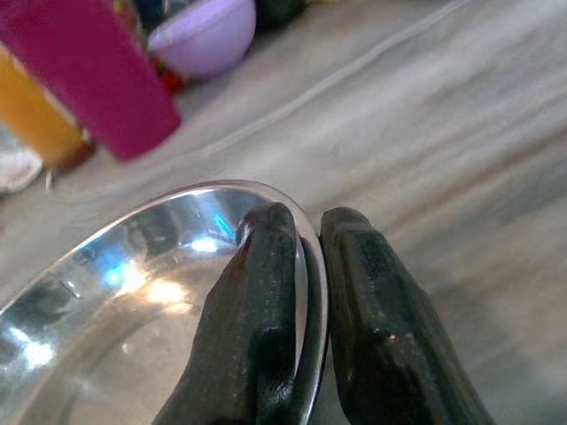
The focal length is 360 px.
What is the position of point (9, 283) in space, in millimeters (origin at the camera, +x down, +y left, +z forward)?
(64, 228, 295)

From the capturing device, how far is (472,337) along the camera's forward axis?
12.0cm

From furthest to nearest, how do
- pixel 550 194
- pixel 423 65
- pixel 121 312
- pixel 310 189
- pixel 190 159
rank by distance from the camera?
pixel 190 159
pixel 423 65
pixel 310 189
pixel 121 312
pixel 550 194

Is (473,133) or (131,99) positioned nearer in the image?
(473,133)

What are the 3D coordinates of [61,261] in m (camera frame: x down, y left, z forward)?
(0.027, 0.111, 0.177)

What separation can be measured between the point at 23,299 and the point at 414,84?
270mm

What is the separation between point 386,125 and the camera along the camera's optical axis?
23.3 centimetres

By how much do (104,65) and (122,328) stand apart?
0.250 m

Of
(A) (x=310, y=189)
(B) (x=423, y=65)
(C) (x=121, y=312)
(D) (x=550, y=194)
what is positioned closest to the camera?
(D) (x=550, y=194)

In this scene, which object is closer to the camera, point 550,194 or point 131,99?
point 550,194

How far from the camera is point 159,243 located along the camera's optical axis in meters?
0.184

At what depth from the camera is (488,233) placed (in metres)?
0.146

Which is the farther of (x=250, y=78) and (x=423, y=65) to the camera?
(x=250, y=78)

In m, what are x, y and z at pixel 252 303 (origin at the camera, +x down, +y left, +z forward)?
(0.016, 0.005, 0.061)

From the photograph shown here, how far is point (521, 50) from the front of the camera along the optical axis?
230 mm

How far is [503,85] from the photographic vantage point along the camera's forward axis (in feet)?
0.695

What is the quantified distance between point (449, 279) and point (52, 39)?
336 millimetres

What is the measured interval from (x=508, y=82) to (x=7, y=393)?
304 mm

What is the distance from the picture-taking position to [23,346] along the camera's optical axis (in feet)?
0.546

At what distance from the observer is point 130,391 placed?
149 mm

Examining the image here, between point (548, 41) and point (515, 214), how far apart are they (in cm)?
15.2

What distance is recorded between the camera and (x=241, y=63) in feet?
1.522

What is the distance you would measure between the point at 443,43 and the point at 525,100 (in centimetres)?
11.4
